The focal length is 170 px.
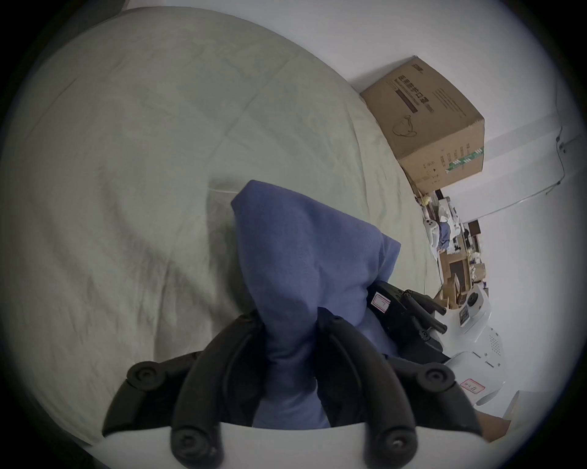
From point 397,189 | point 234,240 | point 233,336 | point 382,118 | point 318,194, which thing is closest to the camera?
point 233,336

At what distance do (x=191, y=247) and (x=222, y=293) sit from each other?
36mm

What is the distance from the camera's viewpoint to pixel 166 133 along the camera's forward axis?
10.0 centimetres

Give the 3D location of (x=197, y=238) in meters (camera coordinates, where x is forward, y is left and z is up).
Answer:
(0.104, 0.064, -0.002)

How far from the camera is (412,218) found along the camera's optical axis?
0.476 m

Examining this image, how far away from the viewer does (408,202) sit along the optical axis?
0.502m

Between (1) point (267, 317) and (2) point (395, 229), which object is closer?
(1) point (267, 317)

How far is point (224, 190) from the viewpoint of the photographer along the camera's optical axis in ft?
0.411

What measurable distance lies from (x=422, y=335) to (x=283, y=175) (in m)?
0.207

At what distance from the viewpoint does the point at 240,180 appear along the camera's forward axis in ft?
0.445

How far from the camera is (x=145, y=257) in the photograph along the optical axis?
0.079m

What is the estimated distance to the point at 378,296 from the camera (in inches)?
6.59

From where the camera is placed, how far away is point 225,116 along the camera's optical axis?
0.140m

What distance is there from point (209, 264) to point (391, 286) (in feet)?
0.593

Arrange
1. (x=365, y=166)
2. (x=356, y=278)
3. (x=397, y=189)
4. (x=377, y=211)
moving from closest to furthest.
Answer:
(x=356, y=278) → (x=377, y=211) → (x=365, y=166) → (x=397, y=189)

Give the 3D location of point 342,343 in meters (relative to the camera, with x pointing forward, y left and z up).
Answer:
(0.068, -0.022, -0.050)

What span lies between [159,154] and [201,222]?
66mm

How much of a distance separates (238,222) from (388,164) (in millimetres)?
535

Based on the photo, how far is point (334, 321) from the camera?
0.086 meters

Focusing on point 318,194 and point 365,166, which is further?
point 365,166

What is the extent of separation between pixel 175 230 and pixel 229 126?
0.374ft

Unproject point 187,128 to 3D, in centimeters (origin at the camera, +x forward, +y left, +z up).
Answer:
(11.3, 9.2, 9.3)
